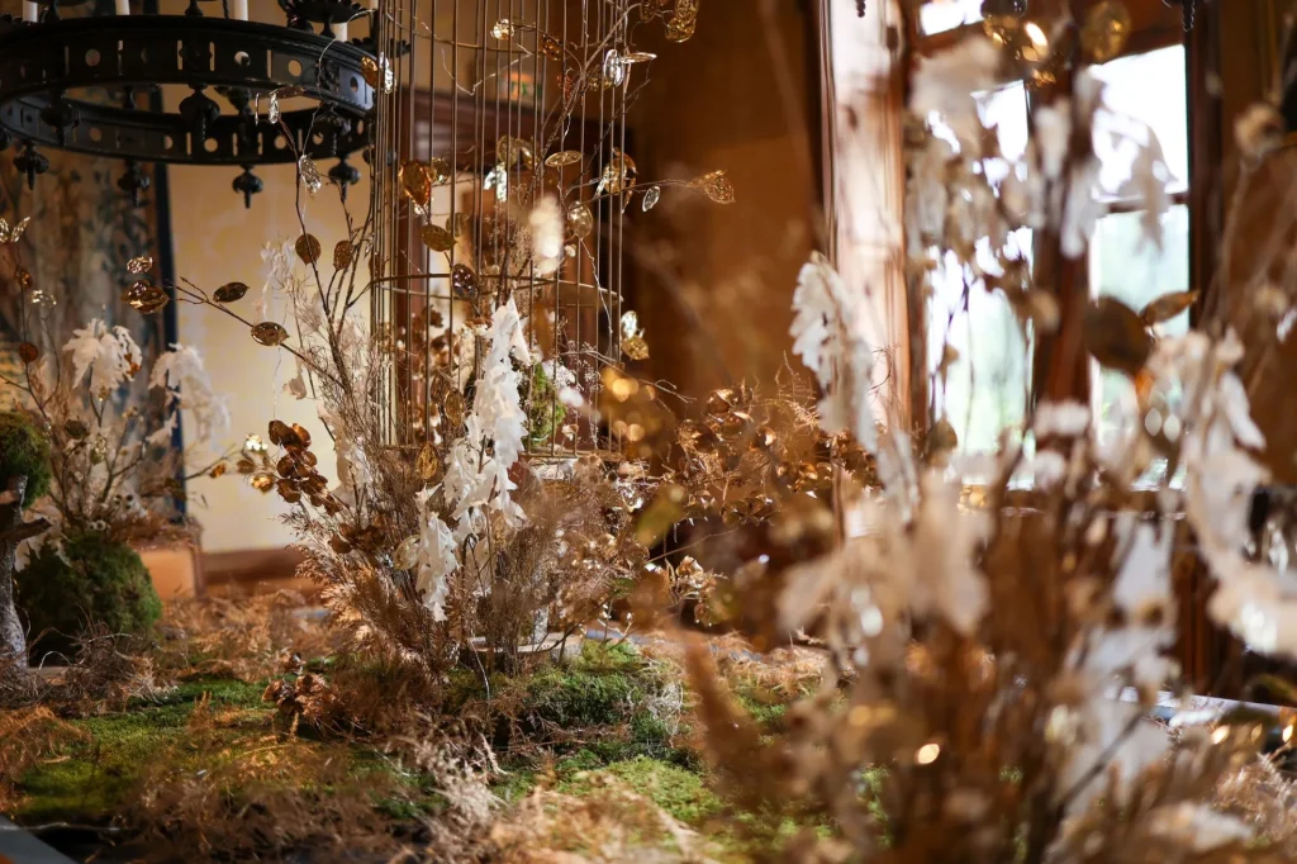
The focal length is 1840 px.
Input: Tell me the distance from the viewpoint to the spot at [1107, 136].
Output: 6.2 feet.
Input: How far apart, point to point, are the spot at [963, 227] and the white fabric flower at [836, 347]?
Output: 0.6 feet.
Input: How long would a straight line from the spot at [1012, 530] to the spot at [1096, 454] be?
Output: 0.4 feet.
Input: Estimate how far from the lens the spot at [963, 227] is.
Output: 6.5 feet.
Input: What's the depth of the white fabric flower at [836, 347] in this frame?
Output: 6.6 feet.
